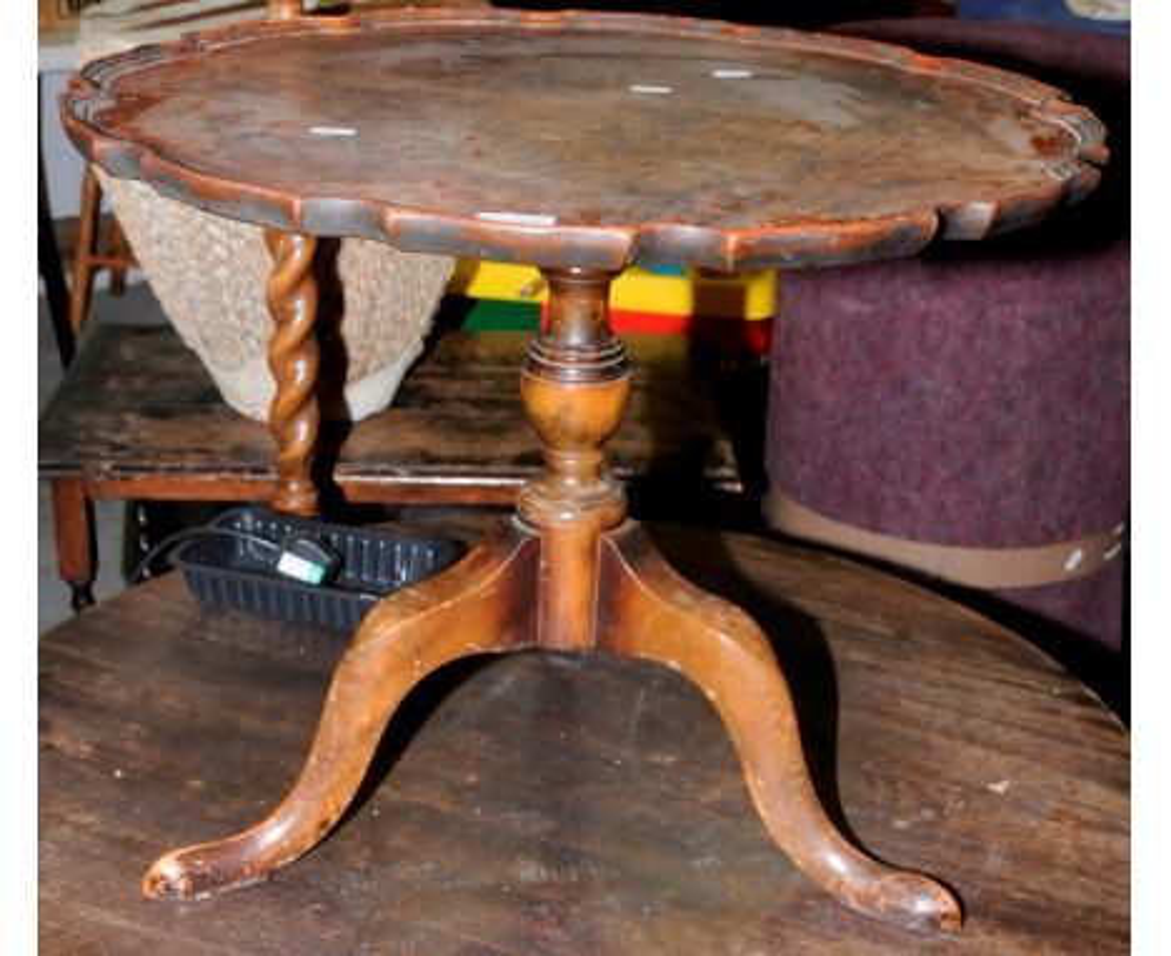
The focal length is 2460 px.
The estimated depth of the slatted wooden bench near (369, 461) from the camera is 2.1 m.
Looking through the camera, the dark wooden tabletop near (589, 138) is about 1.5 m away.
The span of the dark wooden tabletop near (589, 138) along its longest direction is 0.6 m.
The camera depth at the black plastic crate near (296, 599) is 1.8 m.
